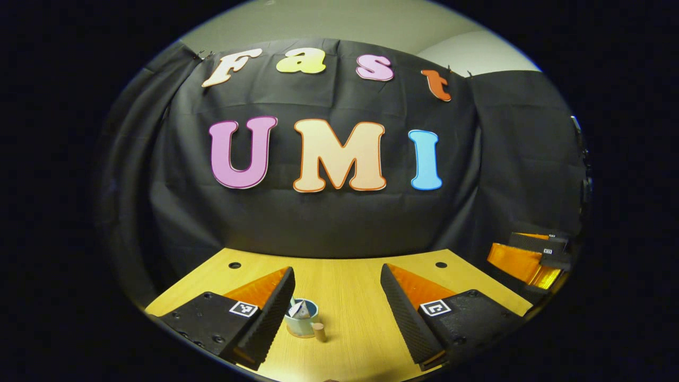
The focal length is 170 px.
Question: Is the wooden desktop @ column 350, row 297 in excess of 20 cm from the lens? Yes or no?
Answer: Yes

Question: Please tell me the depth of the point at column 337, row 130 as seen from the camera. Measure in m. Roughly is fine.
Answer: ~0.62 m

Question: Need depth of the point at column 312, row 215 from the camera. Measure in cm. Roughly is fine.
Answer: ~64 cm

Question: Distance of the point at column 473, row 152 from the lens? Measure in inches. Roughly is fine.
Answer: ~27 in

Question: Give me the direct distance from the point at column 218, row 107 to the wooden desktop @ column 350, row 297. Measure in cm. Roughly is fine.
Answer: ~98 cm

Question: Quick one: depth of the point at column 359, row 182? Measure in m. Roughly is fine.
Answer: ~0.64 m

